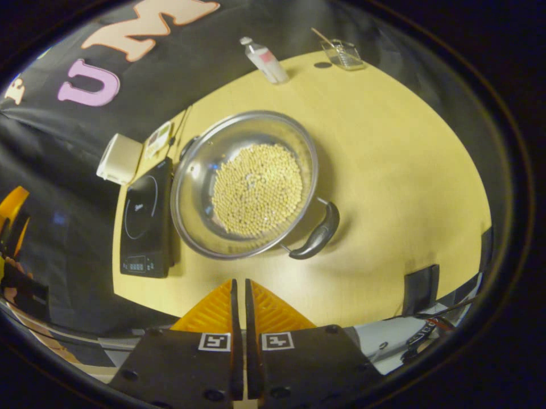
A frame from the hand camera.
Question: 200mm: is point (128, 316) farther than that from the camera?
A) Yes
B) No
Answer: A

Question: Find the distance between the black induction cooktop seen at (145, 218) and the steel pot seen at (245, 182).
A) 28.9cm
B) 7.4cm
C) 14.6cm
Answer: A

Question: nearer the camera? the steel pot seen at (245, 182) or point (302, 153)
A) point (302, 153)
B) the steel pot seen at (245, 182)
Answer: A

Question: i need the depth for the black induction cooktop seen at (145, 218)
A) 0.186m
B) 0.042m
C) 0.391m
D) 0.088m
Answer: C

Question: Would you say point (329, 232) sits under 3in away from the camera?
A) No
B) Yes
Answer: A

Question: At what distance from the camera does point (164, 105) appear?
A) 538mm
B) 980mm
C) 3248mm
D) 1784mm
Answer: A

